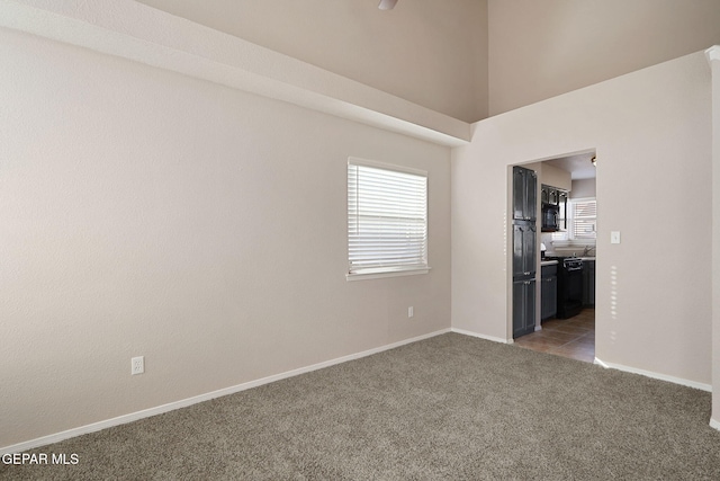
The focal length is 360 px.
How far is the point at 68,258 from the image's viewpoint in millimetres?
2309

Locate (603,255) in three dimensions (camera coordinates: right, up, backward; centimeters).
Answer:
(234, -14, -348)

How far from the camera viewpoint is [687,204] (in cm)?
300

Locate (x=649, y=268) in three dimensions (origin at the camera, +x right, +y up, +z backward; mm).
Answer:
(2571, -250, -3209)

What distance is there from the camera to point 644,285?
3.24 meters

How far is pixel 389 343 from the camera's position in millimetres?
4172

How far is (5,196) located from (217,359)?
173cm

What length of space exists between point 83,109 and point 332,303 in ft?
8.16

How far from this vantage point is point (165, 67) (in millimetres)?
2611

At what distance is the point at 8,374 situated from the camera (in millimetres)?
2135

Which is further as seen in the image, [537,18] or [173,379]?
[537,18]

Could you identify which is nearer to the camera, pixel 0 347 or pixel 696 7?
pixel 0 347

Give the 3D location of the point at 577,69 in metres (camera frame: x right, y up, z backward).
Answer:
(2.52, 1.98, -4.19)

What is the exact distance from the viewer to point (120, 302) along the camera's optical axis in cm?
248

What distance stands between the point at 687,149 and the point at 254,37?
3.71 m

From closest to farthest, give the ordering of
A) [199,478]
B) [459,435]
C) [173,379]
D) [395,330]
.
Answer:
[199,478], [459,435], [173,379], [395,330]

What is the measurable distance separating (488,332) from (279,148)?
330 centimetres

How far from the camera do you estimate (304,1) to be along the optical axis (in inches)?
130

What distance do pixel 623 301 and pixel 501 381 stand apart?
1410 millimetres

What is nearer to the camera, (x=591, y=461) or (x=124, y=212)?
(x=591, y=461)

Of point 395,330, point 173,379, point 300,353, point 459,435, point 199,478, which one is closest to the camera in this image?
point 199,478

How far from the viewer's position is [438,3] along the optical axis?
456 cm

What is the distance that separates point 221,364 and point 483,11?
220 inches
